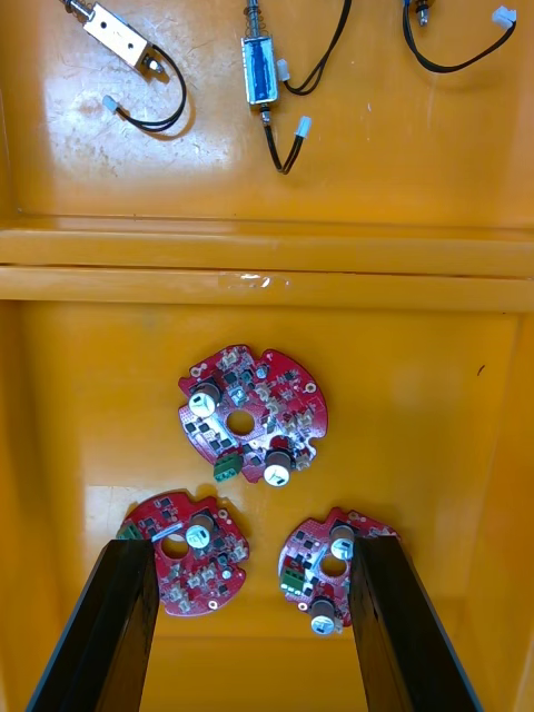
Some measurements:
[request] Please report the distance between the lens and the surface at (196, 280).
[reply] 19.1 centimeters
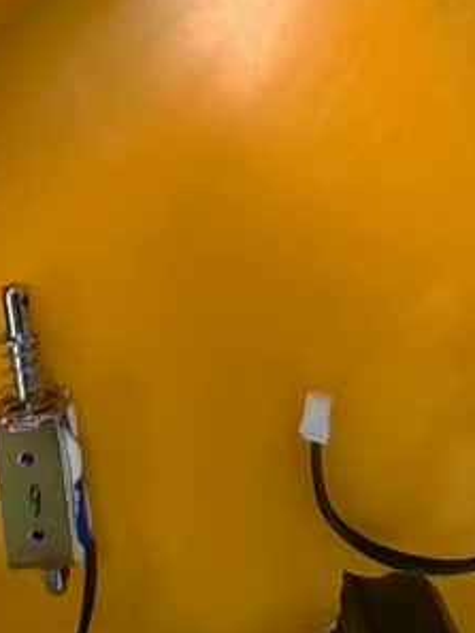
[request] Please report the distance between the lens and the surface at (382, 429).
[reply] 17.1 centimeters
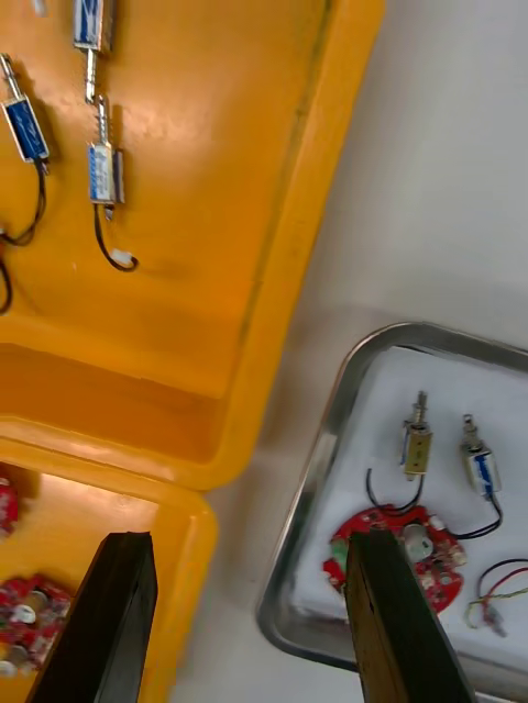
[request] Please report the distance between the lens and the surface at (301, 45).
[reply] 21.3 centimeters
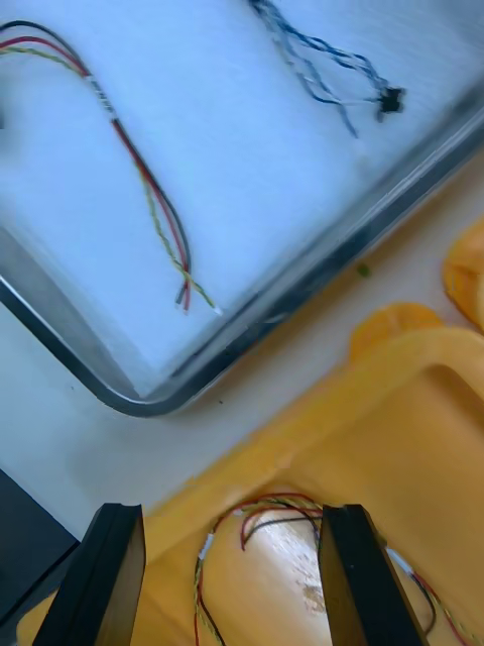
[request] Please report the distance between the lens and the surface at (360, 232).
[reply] 16.6 centimeters
